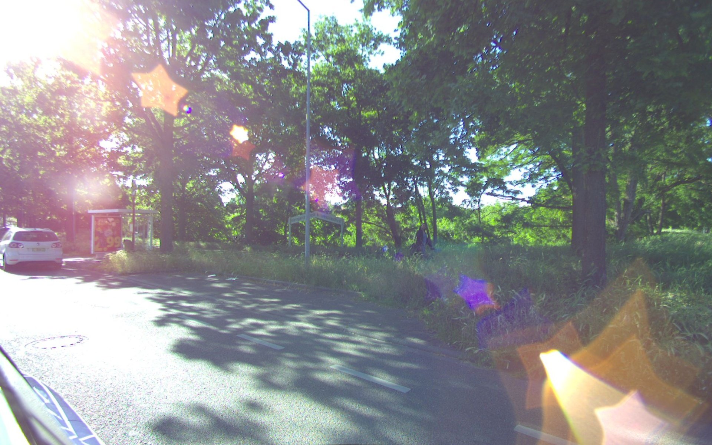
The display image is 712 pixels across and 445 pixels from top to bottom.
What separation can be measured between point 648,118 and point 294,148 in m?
19.1

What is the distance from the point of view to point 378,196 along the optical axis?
951 inches

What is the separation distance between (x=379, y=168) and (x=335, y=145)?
2.56 metres

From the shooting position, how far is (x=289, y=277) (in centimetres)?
1000

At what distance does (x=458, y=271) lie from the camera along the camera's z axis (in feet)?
22.4

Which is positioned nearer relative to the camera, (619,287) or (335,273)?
(619,287)

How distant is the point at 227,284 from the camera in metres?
10.3

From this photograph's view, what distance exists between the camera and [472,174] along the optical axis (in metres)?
22.8

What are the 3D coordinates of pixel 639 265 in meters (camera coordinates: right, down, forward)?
(5.75, 0.85, 7.37)

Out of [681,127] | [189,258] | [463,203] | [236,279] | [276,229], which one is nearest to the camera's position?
[681,127]

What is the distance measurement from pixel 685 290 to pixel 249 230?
76.2ft

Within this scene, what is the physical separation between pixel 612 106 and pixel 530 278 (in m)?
2.48

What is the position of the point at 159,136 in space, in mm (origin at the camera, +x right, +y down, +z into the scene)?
(-7683, -3328, 14899)

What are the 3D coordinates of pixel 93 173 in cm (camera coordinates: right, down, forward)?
(-1568, -282, 2256)

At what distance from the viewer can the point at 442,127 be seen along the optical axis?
183 inches

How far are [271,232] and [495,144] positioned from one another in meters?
19.0

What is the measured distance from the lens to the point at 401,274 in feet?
25.4

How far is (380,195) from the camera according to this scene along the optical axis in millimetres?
24188

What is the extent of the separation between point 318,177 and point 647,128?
12.4 meters

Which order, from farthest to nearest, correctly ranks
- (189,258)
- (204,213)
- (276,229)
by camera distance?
(204,213) → (276,229) → (189,258)

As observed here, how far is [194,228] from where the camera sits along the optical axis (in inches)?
1273

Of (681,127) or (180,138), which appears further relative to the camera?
(180,138)

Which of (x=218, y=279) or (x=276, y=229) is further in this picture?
(x=276, y=229)
